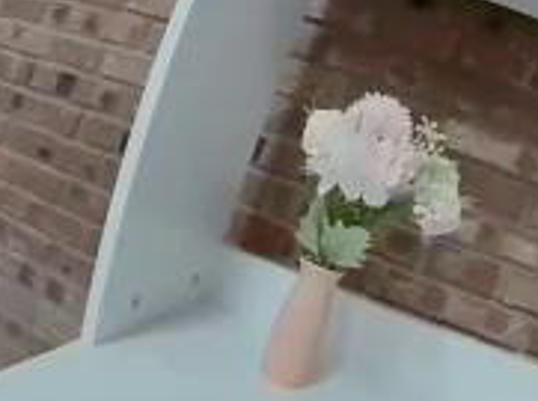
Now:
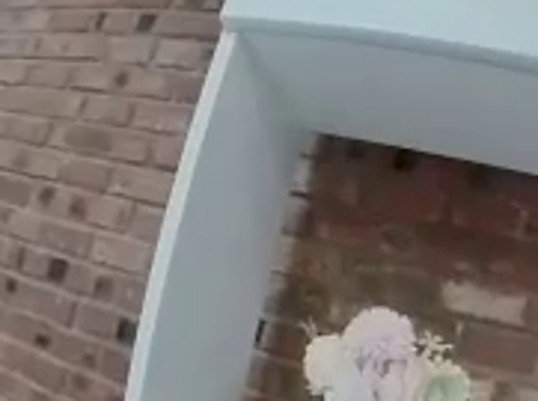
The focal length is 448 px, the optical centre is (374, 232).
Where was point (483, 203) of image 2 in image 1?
[493, 50]
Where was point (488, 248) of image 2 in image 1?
[493, 93]
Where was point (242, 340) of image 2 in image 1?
[239, 155]
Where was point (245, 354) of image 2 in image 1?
[241, 170]
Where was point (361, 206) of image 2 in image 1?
[373, 37]
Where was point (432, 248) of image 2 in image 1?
[437, 85]
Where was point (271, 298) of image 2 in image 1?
[273, 118]
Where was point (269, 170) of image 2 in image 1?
out of view
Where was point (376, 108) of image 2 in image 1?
out of view
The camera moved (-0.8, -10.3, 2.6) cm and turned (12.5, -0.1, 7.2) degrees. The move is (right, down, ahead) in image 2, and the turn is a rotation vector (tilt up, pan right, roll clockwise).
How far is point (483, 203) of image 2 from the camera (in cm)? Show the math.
In image 1: (493, 50)
Lens distortion: too large to triangulate
Depth by eye ≈ 62.6 cm
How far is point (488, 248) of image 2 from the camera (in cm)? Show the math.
In image 1: (493, 93)
Lens distortion: too large to triangulate
Depth by eye ≈ 61.7 cm
